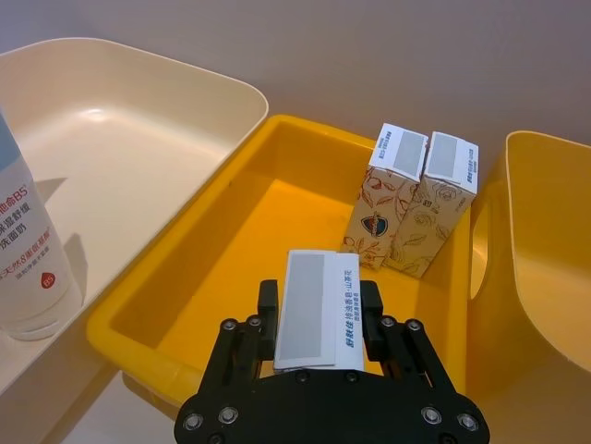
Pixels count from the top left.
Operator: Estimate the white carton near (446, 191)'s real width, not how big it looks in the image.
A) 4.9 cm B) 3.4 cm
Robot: B
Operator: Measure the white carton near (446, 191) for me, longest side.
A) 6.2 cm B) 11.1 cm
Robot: B
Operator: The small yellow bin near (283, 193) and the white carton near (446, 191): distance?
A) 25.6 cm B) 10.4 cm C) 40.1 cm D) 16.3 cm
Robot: D
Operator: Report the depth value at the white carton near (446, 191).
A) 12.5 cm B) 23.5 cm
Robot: B
